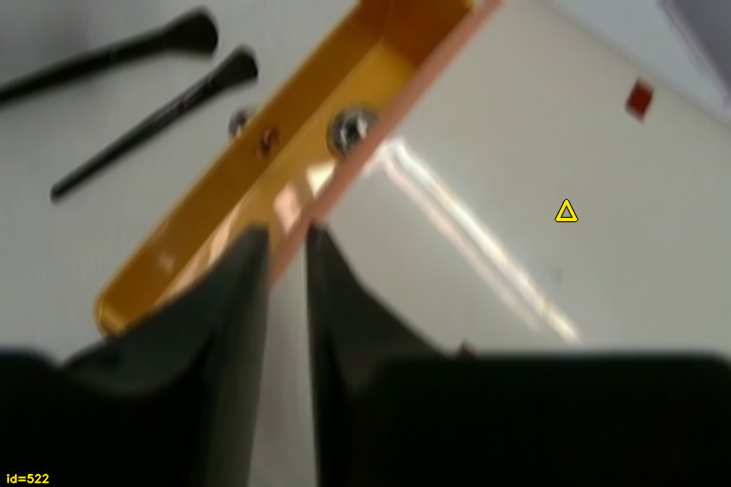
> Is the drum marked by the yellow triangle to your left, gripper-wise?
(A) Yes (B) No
(B) No
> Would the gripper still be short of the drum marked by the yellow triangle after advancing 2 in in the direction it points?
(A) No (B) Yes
(A) No
